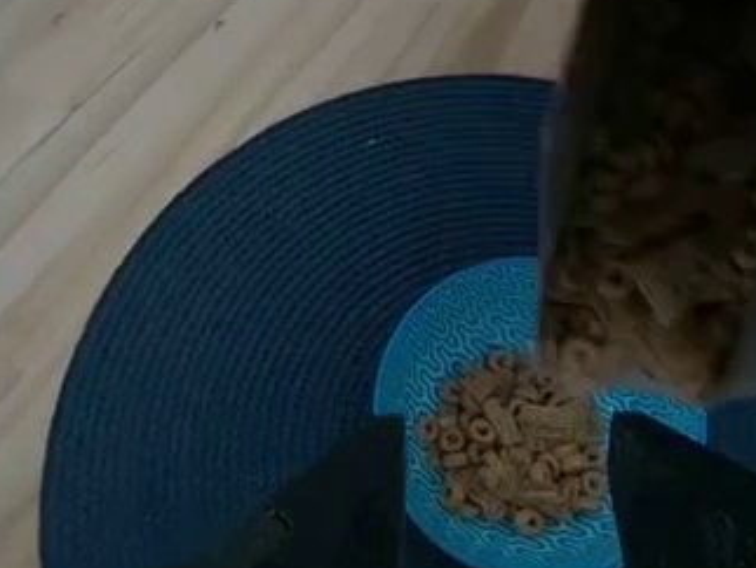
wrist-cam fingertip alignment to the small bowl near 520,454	Right 15 millimeters, down 84 millimeters.
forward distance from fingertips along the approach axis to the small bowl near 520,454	145 millimeters.
